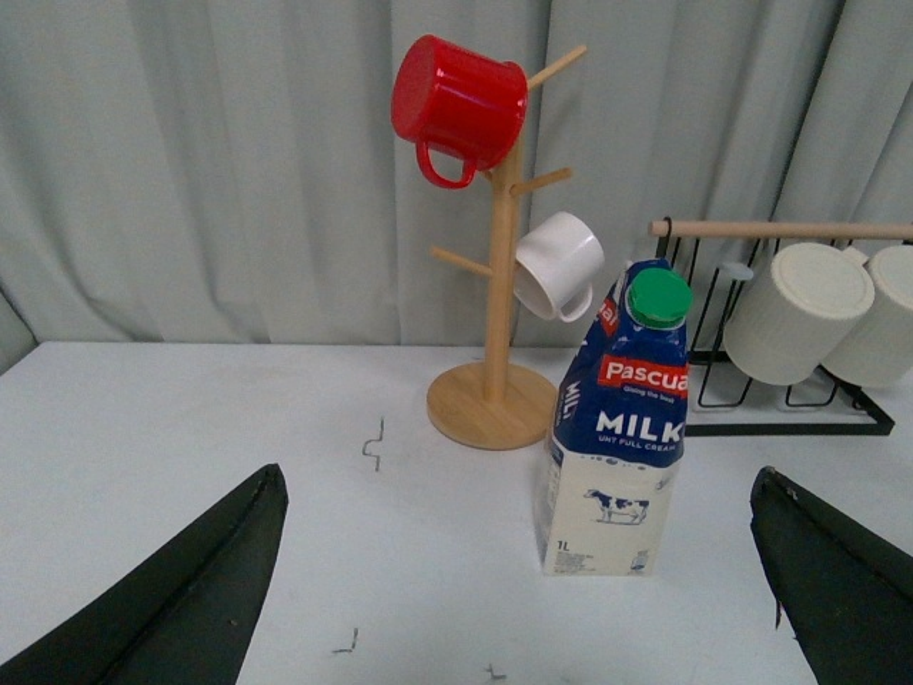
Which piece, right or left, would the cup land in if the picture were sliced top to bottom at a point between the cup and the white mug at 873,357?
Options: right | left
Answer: left
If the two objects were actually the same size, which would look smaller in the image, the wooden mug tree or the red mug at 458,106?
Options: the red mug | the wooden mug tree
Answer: the wooden mug tree
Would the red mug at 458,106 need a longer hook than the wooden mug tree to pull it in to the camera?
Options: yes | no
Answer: no
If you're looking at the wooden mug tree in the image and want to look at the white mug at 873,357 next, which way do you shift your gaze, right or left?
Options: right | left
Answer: right
